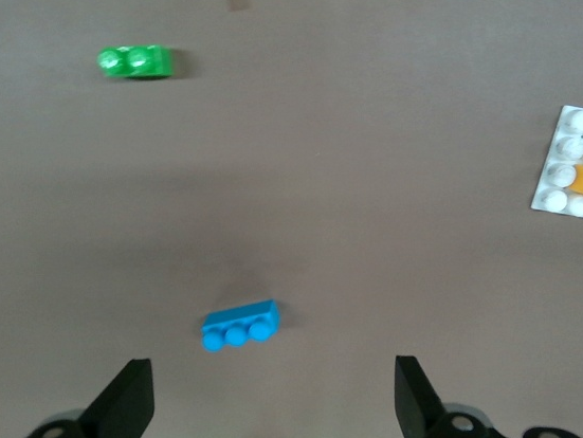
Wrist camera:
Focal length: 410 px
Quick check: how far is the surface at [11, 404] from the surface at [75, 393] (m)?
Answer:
0.108 meters.
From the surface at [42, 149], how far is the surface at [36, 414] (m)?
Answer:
0.420 meters.
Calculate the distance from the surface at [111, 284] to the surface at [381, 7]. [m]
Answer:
0.496 meters.
